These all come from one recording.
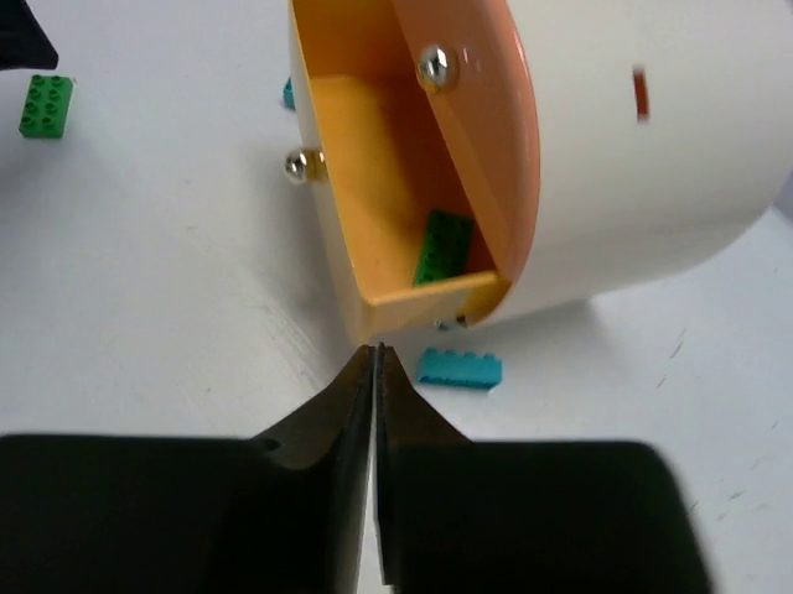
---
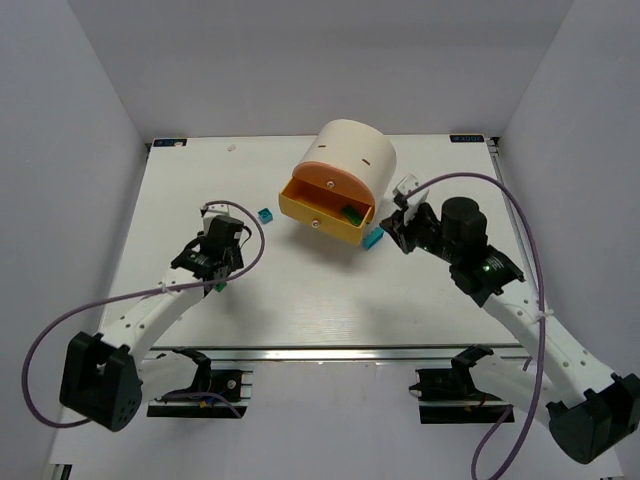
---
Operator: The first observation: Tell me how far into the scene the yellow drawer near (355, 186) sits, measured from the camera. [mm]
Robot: 340 mm
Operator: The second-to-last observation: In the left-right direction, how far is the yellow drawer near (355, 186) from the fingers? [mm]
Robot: 24 mm left
